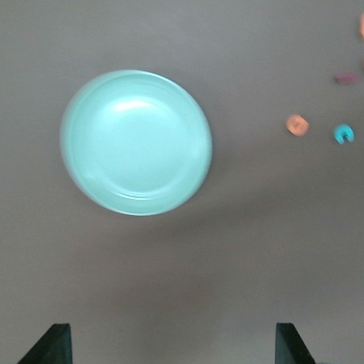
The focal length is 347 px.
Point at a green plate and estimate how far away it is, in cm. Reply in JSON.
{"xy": [136, 142], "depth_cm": 49.0}
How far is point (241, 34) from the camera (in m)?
0.46
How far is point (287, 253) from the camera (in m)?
0.55
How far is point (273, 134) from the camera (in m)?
0.50
